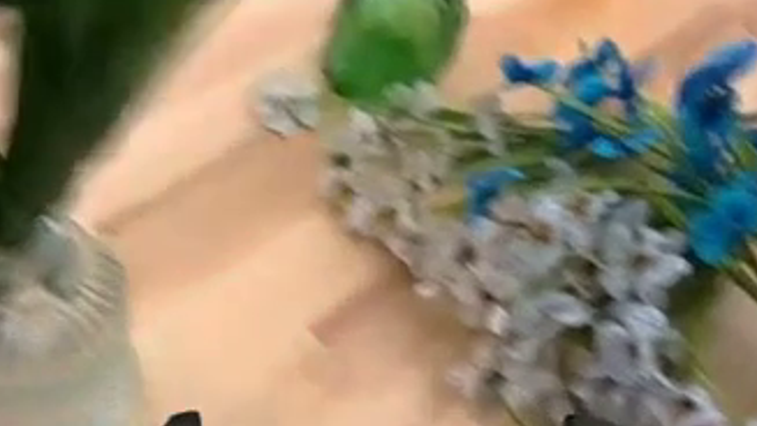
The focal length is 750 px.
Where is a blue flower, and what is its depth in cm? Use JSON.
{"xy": [491, 181], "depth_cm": 37.3}
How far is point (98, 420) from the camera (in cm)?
27.8
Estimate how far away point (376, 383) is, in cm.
33.6
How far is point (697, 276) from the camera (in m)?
0.37
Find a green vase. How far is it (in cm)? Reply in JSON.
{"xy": [403, 12], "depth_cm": 36.4}
